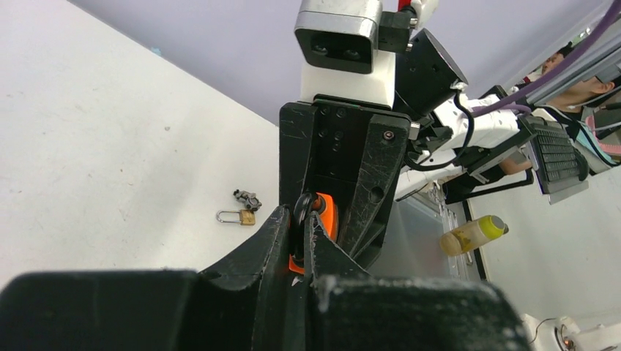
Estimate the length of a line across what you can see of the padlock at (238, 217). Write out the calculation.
True size: about 7.2 cm
Edge pixels: (216, 217), (254, 217)
Apparent size = 254 - 216 = 38 px
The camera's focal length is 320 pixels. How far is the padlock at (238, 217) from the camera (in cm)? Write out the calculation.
Distance from the camera = focal length * true size / apparent size = 320 * 7.2 / 38 = 60.6 cm
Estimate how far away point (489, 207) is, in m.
2.728
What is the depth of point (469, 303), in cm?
3.1
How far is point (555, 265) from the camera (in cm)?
206.0
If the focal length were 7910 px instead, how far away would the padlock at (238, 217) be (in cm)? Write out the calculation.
Distance from the camera = focal length * true size / apparent size = 7910 * 7.2 / 38 = 1498.7 cm
